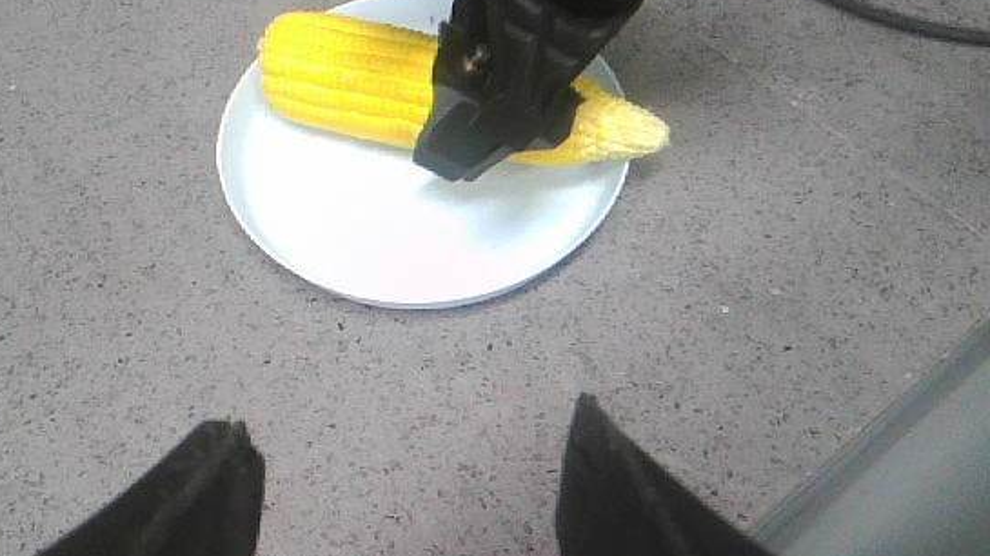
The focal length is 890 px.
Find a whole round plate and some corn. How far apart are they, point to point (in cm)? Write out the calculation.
Whole round plate: at (358, 220), depth ≈ 38.9 cm
Corn: at (346, 75), depth ≈ 38.1 cm
Difference in the image plane ≈ 6.2 cm
Depth difference = 38.9 - 38.1 = 0.8 cm
Distance = sqrt(difference in the image plane^2 + depth difference^2) = sqrt(6.2^2 + 0.8^2) = 6.3 cm
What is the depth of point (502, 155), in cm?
34.1
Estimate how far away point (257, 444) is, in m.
0.339
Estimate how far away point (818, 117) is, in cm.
41.0
